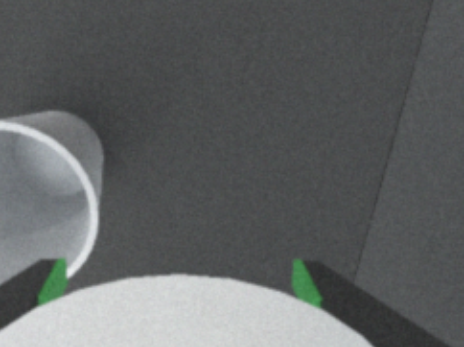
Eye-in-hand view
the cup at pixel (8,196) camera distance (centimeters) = 25.3
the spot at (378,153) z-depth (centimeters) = 29.9
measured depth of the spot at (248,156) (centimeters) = 29.0
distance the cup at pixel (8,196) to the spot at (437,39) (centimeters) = 103.3
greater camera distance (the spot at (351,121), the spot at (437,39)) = spot at (437,39)
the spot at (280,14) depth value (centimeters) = 26.6
